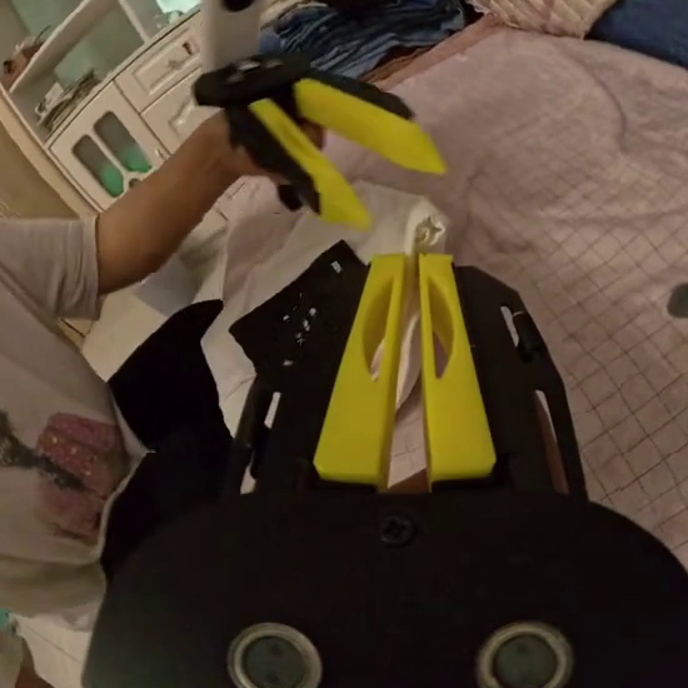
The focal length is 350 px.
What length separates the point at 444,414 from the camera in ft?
0.239

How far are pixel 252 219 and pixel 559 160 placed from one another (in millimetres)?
587

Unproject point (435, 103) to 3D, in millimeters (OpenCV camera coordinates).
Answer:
(166, -471, 571)

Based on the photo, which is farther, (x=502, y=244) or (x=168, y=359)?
(x=168, y=359)

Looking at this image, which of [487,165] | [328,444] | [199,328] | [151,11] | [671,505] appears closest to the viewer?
[328,444]

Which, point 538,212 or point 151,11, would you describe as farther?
point 151,11

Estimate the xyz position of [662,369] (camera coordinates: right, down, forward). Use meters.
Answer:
(0.250, 0.036, 0.210)

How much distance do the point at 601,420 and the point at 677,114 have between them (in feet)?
1.442

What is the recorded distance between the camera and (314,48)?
0.779 metres

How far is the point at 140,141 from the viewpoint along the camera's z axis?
1.643m

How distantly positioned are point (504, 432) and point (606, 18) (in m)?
0.736

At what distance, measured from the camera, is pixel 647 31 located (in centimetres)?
26.0

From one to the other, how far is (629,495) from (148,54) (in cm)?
223.6

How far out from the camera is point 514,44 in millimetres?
525

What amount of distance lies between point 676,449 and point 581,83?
0.556 meters

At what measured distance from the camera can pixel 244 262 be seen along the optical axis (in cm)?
62.7

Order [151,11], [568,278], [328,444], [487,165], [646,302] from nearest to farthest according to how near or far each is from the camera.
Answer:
[328,444] → [646,302] → [568,278] → [487,165] → [151,11]

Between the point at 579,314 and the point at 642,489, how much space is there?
0.533 ft

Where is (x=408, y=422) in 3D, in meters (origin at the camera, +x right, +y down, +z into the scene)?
(0.056, 0.072, 0.319)

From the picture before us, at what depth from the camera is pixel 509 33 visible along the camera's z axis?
1.830 feet

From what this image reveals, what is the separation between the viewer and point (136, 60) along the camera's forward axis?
1294 millimetres

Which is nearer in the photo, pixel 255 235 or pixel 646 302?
pixel 646 302

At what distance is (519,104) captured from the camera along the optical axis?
0.436 metres
